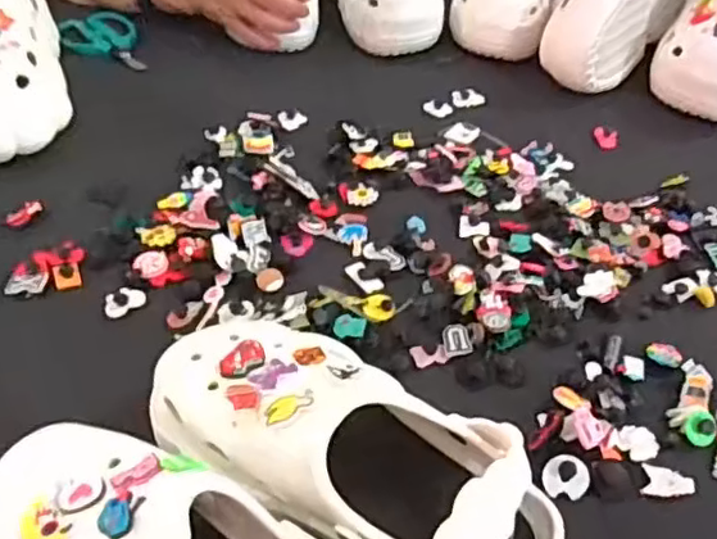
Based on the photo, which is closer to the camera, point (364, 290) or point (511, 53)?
point (364, 290)

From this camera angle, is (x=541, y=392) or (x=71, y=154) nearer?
(x=541, y=392)

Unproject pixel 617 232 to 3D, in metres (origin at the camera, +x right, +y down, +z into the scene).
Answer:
(0.229, -0.032, 0.651)

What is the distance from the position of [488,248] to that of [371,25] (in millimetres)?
354

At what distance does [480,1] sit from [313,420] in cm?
62.3

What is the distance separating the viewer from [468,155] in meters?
0.728

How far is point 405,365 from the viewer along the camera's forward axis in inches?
21.44

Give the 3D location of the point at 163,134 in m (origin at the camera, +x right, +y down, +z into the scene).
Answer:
(-0.229, -0.159, 0.929)

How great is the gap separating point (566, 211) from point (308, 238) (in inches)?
9.11

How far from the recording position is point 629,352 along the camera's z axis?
0.549 meters

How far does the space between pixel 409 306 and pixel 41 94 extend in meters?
0.398

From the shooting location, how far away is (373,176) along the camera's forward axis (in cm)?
71.0

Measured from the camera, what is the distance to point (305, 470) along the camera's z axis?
1.243 ft

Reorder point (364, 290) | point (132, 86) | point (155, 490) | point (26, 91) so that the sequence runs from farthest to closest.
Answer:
point (132, 86) → point (26, 91) → point (364, 290) → point (155, 490)

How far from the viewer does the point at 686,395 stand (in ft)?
1.696

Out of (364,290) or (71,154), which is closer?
(364,290)

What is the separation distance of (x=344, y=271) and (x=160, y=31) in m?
0.457

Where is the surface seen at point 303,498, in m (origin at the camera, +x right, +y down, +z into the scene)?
(-0.028, 0.116, 0.380)

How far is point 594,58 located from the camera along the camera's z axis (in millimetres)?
783

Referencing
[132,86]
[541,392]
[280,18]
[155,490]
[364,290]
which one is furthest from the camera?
[132,86]

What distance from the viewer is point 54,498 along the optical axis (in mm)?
381

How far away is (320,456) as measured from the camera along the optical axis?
378 millimetres

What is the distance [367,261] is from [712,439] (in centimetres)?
29.5
